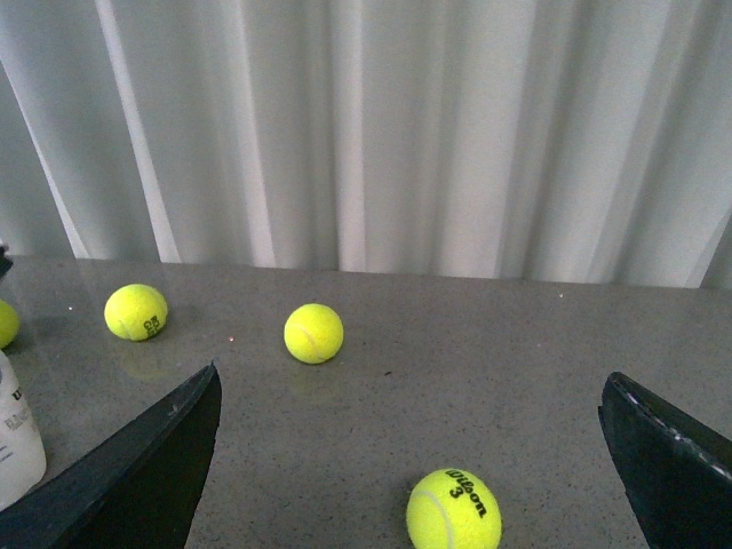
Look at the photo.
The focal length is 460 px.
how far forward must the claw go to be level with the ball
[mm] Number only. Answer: 107
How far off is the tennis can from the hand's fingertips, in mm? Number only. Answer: 398
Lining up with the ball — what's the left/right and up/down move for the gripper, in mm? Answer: right by 50 / down by 213
